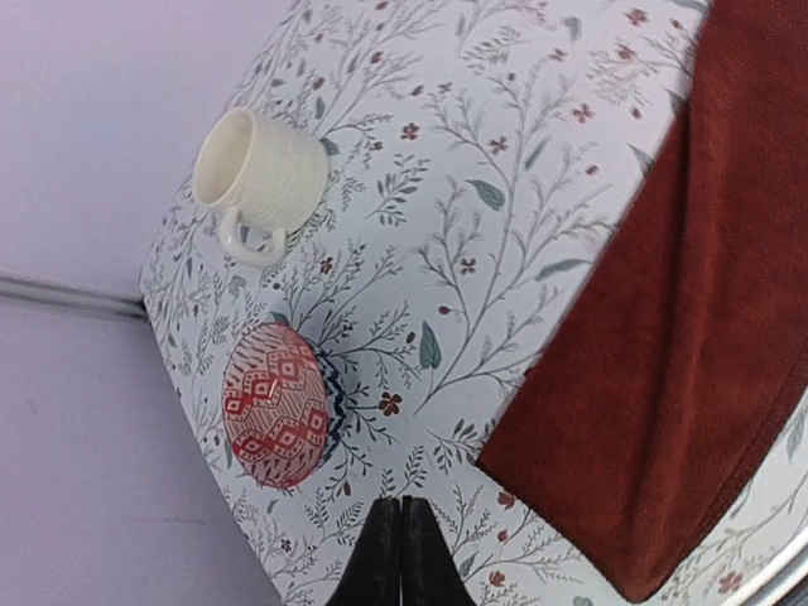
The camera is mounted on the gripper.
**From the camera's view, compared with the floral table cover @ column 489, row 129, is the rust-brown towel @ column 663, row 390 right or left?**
Right.

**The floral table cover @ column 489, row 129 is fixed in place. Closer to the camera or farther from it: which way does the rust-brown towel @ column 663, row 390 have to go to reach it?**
Farther.

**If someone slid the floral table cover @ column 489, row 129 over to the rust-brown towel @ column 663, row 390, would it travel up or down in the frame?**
Down.

